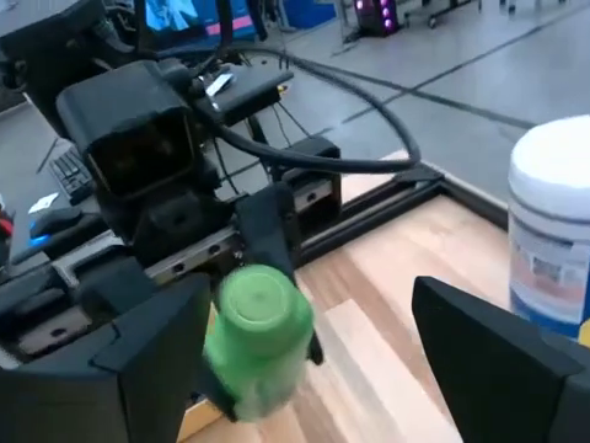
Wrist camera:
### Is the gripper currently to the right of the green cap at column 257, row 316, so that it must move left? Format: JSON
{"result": true}

